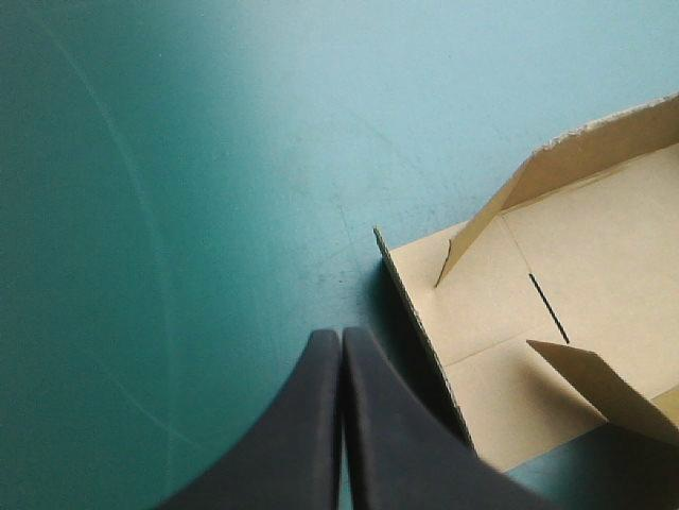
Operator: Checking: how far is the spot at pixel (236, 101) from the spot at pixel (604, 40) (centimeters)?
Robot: around 35.4 centimeters
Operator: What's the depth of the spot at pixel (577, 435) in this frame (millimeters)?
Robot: around 387 millimeters
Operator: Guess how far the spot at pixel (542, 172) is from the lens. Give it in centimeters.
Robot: around 40.6 centimeters
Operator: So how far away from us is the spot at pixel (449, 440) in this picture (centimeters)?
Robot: around 7.4 centimeters
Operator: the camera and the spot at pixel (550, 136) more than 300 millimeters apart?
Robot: yes
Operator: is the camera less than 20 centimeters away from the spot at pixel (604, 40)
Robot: no
